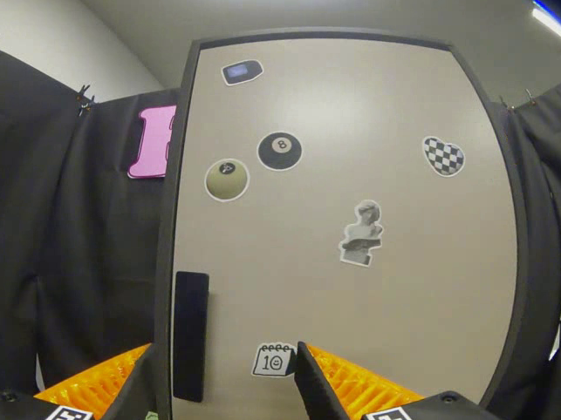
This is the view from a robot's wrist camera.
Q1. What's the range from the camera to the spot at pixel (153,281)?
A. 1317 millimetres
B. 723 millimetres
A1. B

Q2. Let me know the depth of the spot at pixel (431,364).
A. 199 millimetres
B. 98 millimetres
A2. A

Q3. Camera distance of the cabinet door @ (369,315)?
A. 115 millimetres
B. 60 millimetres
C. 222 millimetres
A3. C

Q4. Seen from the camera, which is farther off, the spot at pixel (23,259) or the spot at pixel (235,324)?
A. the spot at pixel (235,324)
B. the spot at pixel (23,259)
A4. B

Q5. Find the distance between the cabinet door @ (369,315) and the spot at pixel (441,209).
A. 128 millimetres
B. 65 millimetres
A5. A

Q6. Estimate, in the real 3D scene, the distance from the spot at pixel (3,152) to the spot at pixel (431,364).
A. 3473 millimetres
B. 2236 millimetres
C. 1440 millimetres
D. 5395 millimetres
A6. C

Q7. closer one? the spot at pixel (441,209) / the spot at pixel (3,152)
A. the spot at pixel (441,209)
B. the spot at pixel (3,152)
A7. A

